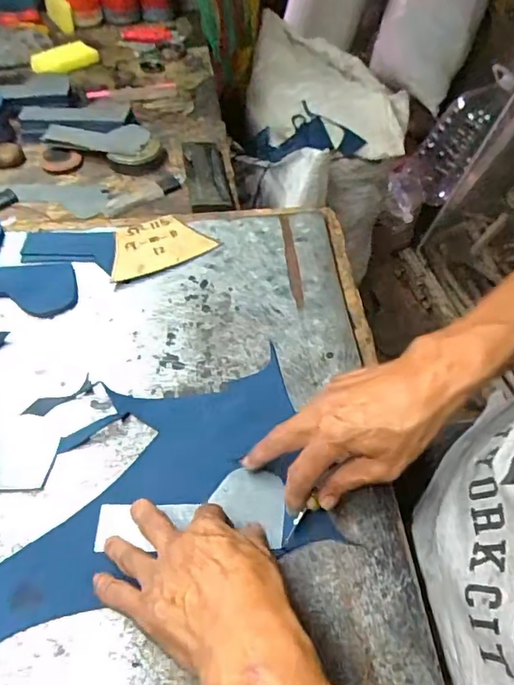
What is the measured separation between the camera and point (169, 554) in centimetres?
31.6

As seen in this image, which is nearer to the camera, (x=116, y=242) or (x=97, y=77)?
(x=116, y=242)

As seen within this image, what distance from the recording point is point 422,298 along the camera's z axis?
176.8 cm

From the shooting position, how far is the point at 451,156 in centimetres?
167.7

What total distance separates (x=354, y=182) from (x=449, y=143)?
62.1 centimetres

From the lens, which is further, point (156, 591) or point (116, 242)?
point (116, 242)

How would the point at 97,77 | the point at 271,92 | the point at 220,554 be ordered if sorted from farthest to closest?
1. the point at 271,92
2. the point at 97,77
3. the point at 220,554

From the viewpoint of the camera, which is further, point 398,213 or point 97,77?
point 398,213

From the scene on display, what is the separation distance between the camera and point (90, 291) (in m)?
0.530

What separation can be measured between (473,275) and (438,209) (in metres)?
0.269

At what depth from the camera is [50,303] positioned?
1.687ft

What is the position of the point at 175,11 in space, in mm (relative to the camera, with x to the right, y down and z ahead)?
(-169, -683, 1044)

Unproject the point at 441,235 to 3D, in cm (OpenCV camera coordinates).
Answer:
(66.1, -38.5, 181.6)

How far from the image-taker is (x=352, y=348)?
19.63 inches

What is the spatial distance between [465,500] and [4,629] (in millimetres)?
329

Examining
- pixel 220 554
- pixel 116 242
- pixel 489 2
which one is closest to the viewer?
pixel 220 554

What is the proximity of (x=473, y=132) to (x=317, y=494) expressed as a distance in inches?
62.53

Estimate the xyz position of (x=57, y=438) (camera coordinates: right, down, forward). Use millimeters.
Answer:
(-171, 83, 434)

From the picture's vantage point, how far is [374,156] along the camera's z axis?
45.23 inches

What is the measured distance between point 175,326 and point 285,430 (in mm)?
187

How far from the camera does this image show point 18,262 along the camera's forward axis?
558 mm

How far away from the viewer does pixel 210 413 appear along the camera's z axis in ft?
1.507

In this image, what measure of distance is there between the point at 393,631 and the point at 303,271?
0.346 meters
